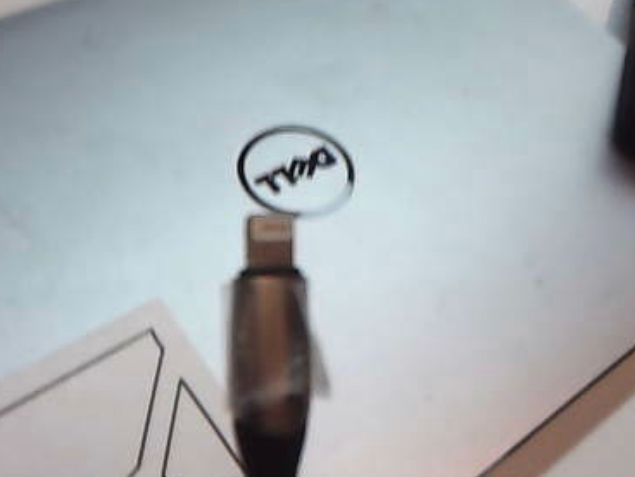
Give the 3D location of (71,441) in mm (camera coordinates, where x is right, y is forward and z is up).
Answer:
(-63, 208, -52)

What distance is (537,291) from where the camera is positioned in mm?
254

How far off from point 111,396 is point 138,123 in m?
0.099

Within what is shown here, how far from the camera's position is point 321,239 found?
0.254m

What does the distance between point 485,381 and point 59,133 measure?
0.523ft

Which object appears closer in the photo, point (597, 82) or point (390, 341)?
point (390, 341)

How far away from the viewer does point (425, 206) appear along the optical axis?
0.878 feet

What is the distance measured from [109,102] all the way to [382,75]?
10.2 centimetres

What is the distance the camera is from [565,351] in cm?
24.3

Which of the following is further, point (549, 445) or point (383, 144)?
point (383, 144)

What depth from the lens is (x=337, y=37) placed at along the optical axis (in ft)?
1.019

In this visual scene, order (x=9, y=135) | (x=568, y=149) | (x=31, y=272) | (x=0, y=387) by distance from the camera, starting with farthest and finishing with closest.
(x=568, y=149)
(x=9, y=135)
(x=31, y=272)
(x=0, y=387)

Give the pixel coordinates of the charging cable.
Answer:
(268,384)

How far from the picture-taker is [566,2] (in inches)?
13.54

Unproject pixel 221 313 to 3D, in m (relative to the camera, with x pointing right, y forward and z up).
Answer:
(-0.028, 0.234, -0.022)

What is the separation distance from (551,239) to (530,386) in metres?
0.057

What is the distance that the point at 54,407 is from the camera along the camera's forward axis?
21.2 cm

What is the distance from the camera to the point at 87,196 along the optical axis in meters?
0.252
